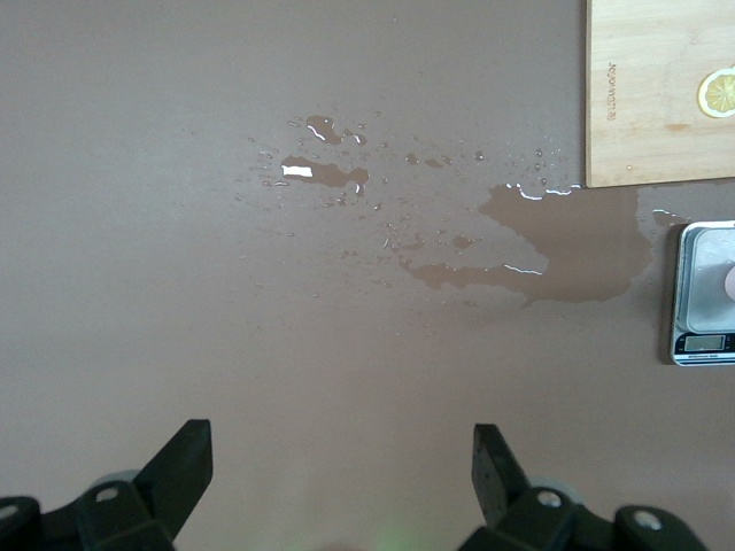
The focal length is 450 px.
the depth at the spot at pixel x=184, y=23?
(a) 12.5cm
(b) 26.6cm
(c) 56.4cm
(c) 56.4cm
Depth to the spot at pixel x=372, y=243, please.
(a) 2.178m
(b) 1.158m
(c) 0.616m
(c) 0.616m
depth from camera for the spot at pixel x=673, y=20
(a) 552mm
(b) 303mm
(a) 552mm
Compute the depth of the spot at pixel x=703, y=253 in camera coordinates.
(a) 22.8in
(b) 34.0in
(a) 22.8in
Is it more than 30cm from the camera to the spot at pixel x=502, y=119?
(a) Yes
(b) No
(a) Yes
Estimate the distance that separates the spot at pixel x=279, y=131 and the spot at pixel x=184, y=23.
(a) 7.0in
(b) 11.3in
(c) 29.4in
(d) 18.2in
(a) 7.0in
